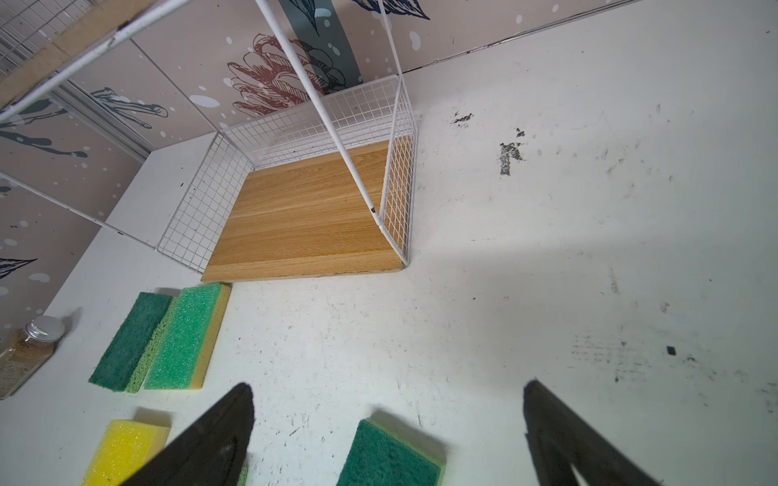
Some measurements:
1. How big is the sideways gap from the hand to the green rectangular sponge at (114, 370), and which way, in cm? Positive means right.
-34.3
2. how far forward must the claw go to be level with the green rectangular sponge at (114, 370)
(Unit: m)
0.180
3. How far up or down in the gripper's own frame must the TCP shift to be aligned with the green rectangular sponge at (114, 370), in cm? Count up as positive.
-20.8
